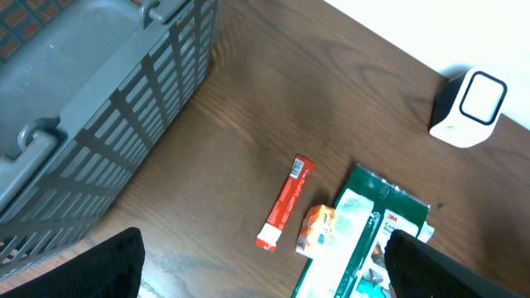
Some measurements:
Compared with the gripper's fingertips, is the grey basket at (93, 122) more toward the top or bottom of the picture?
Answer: top
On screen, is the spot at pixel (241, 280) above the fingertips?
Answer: no
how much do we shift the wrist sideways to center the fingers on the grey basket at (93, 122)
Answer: left by 127 millimetres
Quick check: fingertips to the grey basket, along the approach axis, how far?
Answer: 113 millimetres
